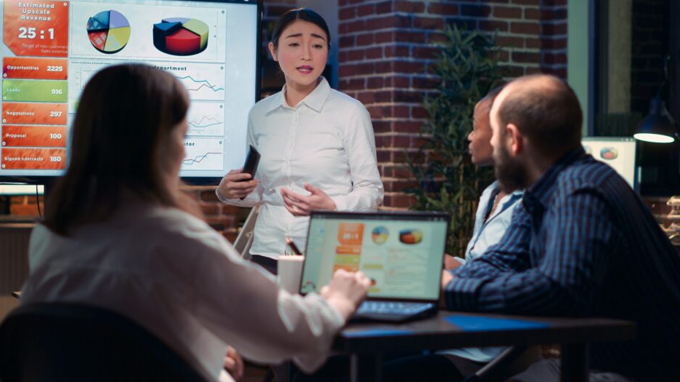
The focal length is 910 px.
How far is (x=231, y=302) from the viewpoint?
1383 mm

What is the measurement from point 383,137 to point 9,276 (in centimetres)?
215

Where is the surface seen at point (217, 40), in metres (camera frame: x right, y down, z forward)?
(-0.42, -0.51, 3.10)

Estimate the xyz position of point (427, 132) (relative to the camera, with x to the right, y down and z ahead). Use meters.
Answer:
(0.47, -0.31, 4.87)

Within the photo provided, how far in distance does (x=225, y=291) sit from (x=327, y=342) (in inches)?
8.5

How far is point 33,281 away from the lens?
1428 millimetres

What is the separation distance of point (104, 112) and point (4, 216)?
3.90 meters

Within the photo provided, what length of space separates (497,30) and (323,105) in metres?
2.23

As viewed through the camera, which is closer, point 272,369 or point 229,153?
point 229,153

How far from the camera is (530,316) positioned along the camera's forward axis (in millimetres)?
1754

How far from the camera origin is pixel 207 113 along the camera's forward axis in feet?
10.2

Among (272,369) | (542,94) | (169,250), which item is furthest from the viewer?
(272,369)

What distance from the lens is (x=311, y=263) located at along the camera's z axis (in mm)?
1841

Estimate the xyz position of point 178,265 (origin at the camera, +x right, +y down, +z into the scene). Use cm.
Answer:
(-24, 11, 136)

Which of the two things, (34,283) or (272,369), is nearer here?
(34,283)

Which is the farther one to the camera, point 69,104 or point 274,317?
point 69,104

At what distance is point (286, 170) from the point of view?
295 cm

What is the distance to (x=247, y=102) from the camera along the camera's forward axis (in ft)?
10.3

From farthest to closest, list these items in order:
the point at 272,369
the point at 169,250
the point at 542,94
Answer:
the point at 272,369, the point at 542,94, the point at 169,250

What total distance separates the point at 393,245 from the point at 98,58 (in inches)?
63.2

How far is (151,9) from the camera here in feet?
9.99

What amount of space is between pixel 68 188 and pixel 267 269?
150 cm

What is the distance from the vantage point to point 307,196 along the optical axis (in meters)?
2.72
